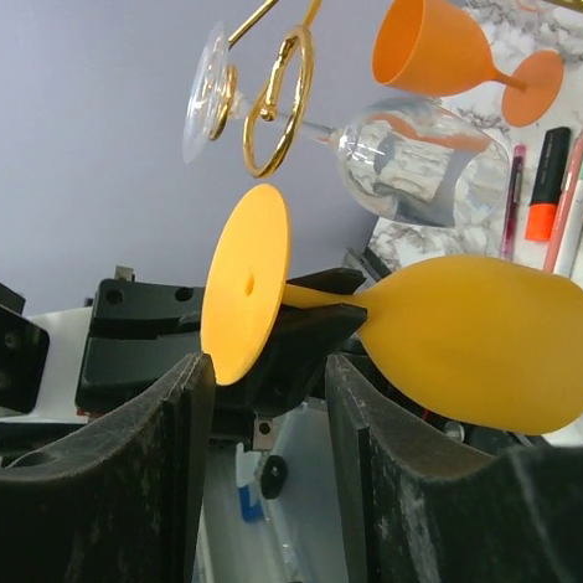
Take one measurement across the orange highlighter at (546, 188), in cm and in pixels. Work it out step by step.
True span ≈ 10.6 cm
Edges: (536, 241), (559, 128)
Apparent span = √((559 - 536)² + (241 - 128)²) = 115 px
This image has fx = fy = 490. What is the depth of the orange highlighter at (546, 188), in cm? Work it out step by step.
Depth = focal length × true span / apparent span = 490 × 10.6 / 115 = 45.2 cm
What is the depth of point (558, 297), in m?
0.21
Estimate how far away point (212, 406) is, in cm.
14.0
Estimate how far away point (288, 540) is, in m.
0.90
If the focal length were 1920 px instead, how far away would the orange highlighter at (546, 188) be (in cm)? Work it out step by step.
Depth = focal length × true span / apparent span = 1920 × 10.6 / 115 = 177.0 cm
